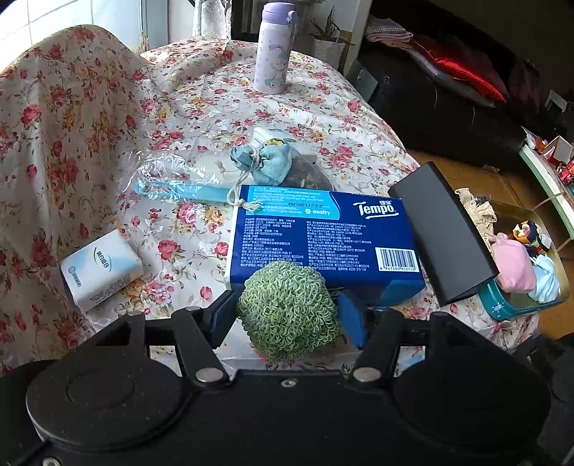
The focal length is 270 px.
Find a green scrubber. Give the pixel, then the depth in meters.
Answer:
(287,308), 0.129 meters

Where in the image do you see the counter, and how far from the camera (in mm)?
(201, 107), 393 mm

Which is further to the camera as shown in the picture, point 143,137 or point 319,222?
point 143,137

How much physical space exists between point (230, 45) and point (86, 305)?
63.6 cm

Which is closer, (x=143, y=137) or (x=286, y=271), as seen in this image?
(x=286, y=271)

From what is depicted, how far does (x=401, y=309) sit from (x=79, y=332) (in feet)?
0.984

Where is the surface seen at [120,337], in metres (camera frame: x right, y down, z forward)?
(-0.059, 0.036, 0.075)

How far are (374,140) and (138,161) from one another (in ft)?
1.117

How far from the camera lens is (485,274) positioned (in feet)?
0.671

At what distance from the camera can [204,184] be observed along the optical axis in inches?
10.43

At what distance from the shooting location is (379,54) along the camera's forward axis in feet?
3.044

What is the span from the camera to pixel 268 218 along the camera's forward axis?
20.2cm

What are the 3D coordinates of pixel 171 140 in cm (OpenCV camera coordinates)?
(-16.4, -13.1, 33.3)

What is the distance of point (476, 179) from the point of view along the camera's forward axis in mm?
1092

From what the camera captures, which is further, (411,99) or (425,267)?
(411,99)

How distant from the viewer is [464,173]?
3.578ft

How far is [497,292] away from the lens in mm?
229

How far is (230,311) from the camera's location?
125 mm

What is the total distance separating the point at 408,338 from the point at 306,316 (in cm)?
5.5
